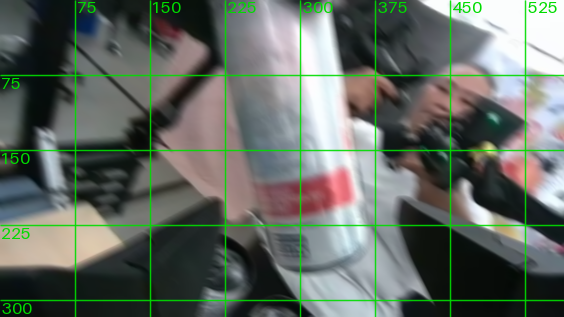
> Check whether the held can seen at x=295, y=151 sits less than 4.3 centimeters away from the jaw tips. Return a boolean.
True
